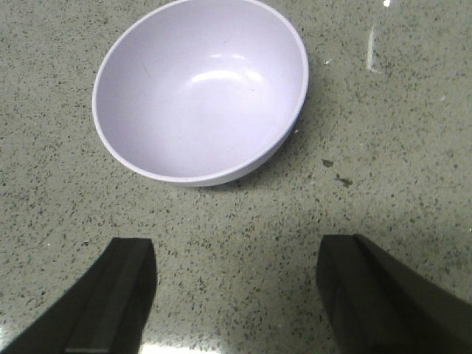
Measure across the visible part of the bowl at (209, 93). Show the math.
True size ≈ 13.3 cm
Endpoints: (92, 93), (306, 93)
Apparent size = 306 - 92 = 214 px
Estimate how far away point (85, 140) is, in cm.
29.2
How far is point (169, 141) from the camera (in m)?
0.26
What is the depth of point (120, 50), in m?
0.25
